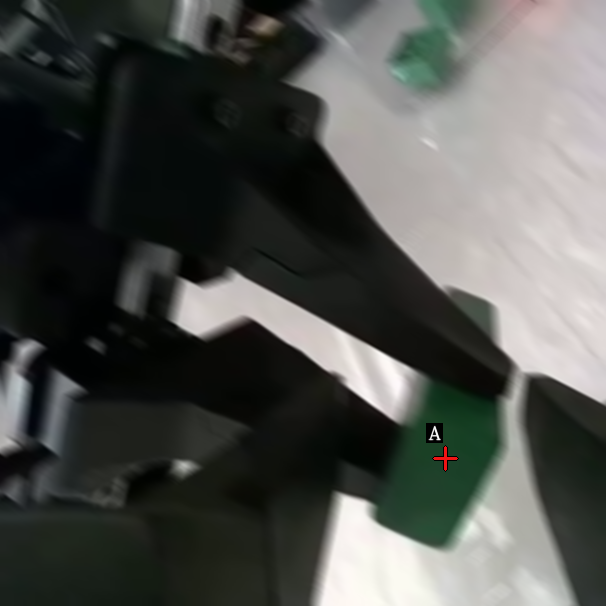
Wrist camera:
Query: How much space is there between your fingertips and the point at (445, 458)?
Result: 20mm
